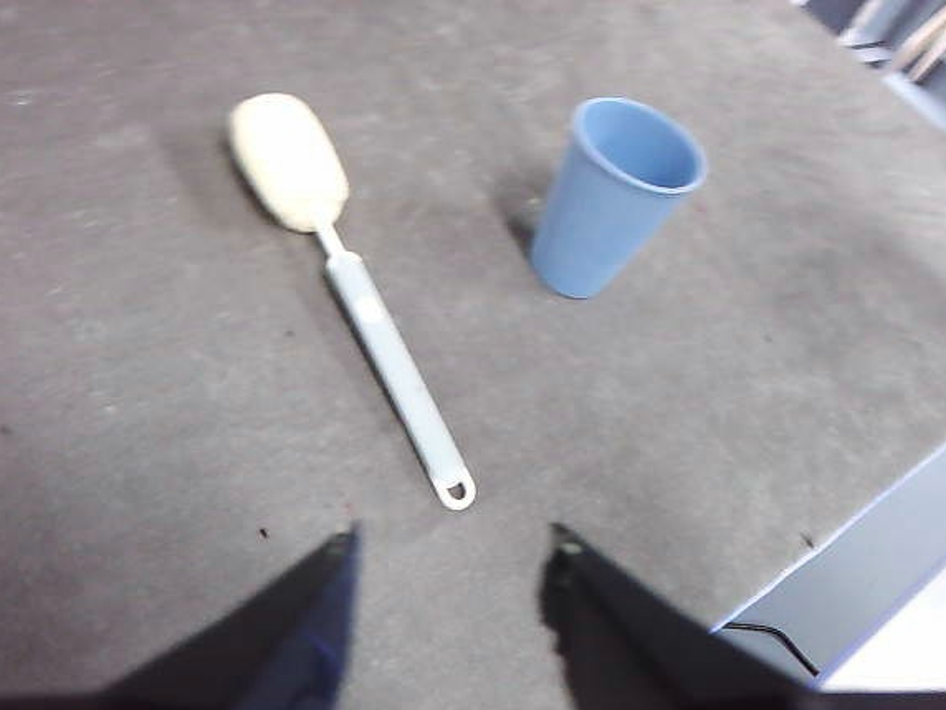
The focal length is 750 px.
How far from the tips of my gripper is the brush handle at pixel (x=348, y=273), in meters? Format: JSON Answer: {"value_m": 0.310}
